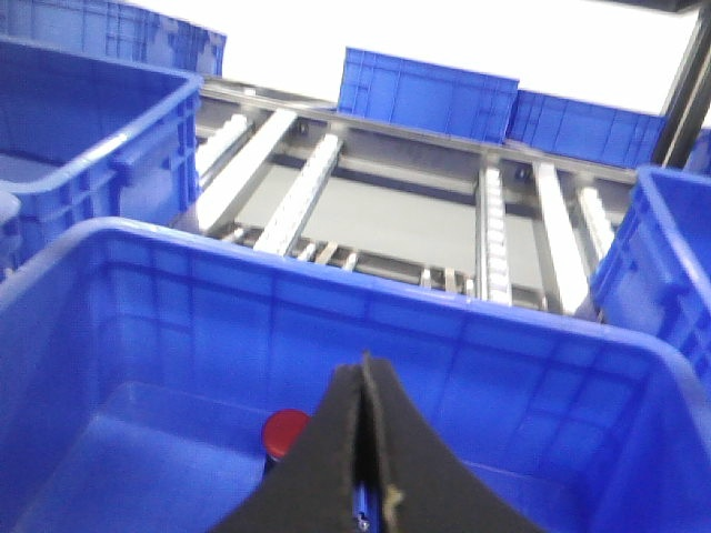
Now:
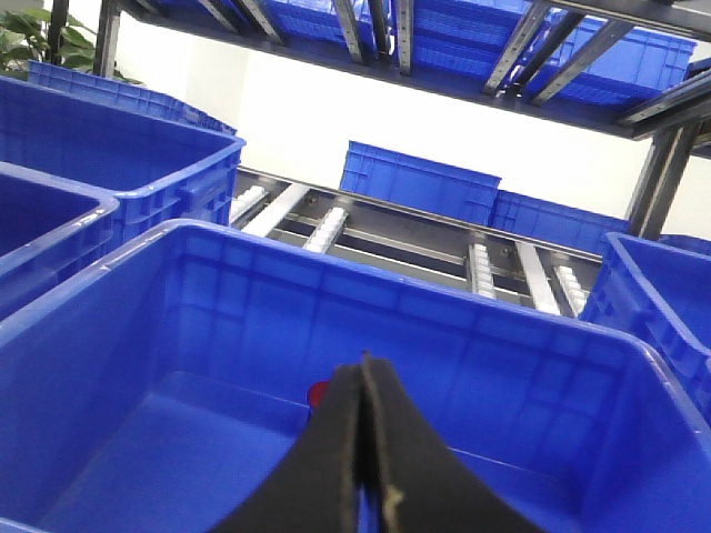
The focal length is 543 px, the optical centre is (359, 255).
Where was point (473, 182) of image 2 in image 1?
[487, 88]
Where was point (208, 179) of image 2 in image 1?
[153, 139]
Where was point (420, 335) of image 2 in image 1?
[397, 345]
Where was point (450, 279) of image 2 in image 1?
[456, 211]
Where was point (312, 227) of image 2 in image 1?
[303, 161]
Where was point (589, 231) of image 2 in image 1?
[619, 133]
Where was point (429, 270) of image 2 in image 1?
[434, 201]
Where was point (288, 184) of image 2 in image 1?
[272, 112]
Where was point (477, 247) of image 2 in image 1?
[489, 172]
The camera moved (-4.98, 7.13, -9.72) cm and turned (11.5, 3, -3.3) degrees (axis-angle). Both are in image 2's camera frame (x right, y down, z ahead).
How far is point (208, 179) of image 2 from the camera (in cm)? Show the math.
In image 1: (153, 139)
Lens distortion: small
Without the rotation = (153, 139) rotated by (-11.5, -3, 3.3) degrees = (129, 236)
Disparity in x = 129 - 208 = -79 px
Pixels from centre = 129 - 359 = -230 px
Depth = (focal length * move right - pixels from centre * move ahead) / disparity = (543 * (-4.98) - (-230) * (-9.72)) / (-79) = (-2704.14 - 2235.6) / (-79) = -4939.74 / (-79) = 62.5 cm
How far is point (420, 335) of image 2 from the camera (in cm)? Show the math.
In image 1: (397, 345)
Lens distortion: small
Without the rotation = (397, 345) rotated by (-11.5, -3, 3.3) degrees = (361, 463)
Disparity in y = 463 - 335 = 128 px
Pixels from centre = 463 - 255 = 208 px
Depth = (focal length * move down - pixels from centre * move ahead) / disparity = (543 * 7.13 - 208 * (-9.72)) / 128 = (3871.59 - (-2021.76)) / 128 = 5893.35 / 128 = 46.0 cm
